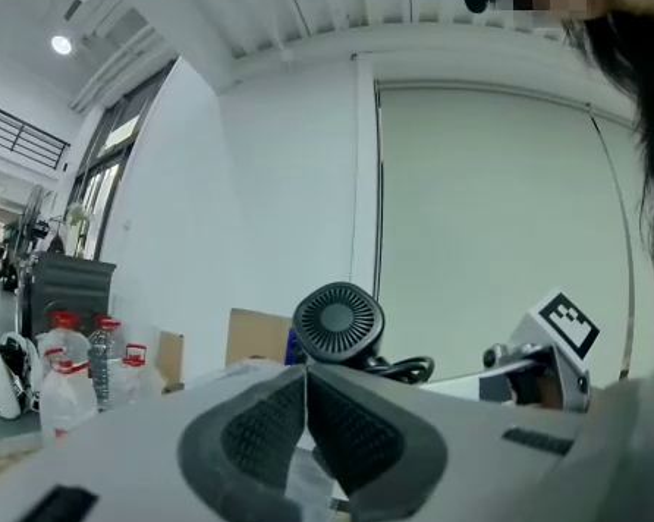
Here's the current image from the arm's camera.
* **3D dist the spot at <266, 170> to the spot at <329, 229>:** 536mm
* **3D dist the spot at <359, 244> to the spot at <175, 79>:** 2929mm
* **3D dist the spot at <118, 163> to the spot at <233, 260>:** 3131mm
* **the spot at <118, 163> farther than the spot at <266, 170> by:** 1077mm
* **the spot at <233, 260> vs the spot at <359, 244> nearer camera:** the spot at <359, 244>
* **the spot at <175, 79> z distance from camera:** 1798mm
* **distance camera to the spot at <330, 166>:** 1100mm
